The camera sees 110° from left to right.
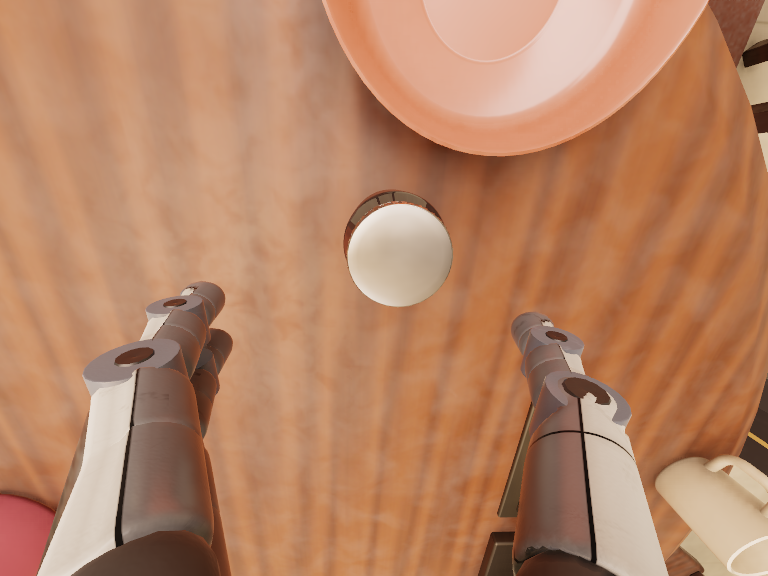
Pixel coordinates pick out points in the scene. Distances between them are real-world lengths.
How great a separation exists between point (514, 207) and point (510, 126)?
0.213ft

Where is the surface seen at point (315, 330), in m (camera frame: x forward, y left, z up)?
(0.265, 0.067, -0.042)

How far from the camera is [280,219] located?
226mm

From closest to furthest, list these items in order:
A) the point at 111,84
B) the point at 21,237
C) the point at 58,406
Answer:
1. the point at 111,84
2. the point at 21,237
3. the point at 58,406

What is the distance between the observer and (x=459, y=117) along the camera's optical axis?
188mm

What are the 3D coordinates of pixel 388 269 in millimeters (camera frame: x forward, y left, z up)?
(151, -3, 10)

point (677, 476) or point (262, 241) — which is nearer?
point (262, 241)

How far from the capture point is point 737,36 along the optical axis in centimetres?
83.6

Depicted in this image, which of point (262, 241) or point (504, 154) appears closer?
point (504, 154)

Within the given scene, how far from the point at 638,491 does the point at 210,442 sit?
386 millimetres

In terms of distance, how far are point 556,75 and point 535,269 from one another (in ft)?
0.479

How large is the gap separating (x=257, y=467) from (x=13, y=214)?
0.333 m

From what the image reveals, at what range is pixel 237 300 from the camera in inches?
9.86

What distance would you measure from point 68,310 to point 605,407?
39.0 cm

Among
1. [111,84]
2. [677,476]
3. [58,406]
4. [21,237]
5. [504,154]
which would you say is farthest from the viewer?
[677,476]

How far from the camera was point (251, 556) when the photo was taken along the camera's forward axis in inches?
15.53

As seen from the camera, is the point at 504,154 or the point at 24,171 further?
the point at 24,171

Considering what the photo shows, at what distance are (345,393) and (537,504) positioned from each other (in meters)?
0.264

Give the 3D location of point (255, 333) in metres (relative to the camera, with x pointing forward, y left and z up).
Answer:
(0.263, 0.125, -0.044)

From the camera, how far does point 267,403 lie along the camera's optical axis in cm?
29.5

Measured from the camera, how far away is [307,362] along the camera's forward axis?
0.278 m

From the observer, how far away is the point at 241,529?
371 millimetres

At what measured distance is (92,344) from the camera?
0.261 metres
